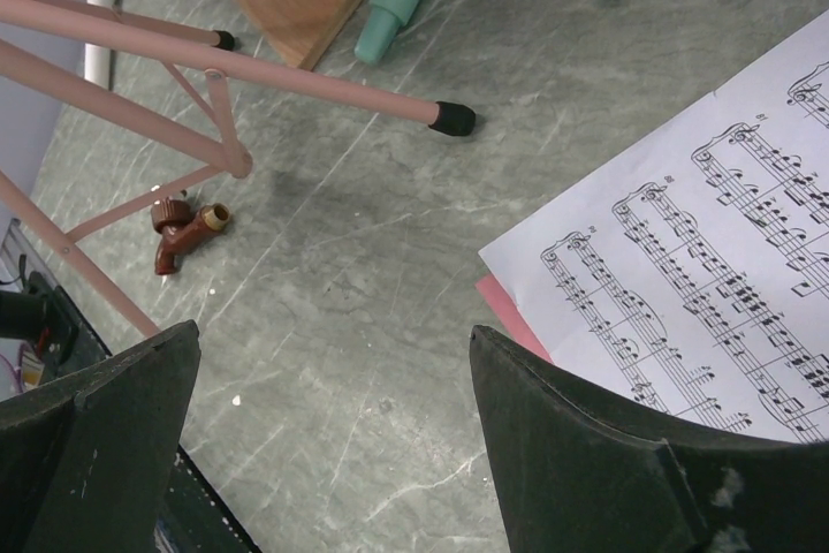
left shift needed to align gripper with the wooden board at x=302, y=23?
Yes
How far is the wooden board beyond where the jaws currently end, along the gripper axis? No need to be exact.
36 cm
